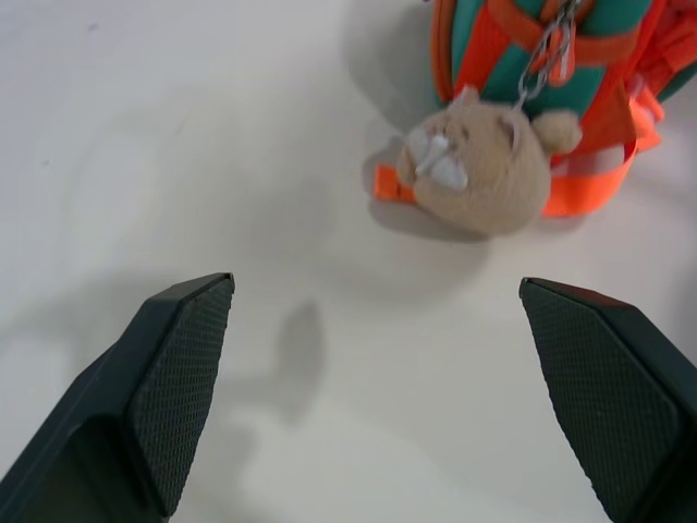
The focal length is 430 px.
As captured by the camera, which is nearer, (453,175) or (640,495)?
(640,495)

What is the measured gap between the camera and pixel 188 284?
0.09 m

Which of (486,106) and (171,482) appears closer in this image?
(171,482)

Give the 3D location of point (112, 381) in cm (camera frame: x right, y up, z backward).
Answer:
(-3.4, -1.7, -6.1)

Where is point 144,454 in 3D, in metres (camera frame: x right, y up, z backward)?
(-0.030, -0.028, -0.061)

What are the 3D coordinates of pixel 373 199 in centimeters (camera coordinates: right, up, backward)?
(1.3, 3.4, -23.2)

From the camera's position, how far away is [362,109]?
25.1 cm

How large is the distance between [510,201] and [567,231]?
0.215 ft

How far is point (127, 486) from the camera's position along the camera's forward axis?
0.210 feet

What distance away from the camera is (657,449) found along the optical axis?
0.06 metres

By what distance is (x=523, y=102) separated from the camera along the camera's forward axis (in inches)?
7.28

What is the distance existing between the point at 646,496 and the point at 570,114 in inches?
6.54

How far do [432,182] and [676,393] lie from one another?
5.60 inches

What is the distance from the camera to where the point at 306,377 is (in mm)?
208

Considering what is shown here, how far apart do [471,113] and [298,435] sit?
0.17 meters

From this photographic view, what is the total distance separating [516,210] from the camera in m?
0.19

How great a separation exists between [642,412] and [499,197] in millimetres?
132

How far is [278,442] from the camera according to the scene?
20.0 cm

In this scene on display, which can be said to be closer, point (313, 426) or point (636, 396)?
point (636, 396)

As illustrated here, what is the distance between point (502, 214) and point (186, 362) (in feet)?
0.51

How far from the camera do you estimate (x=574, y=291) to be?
88mm
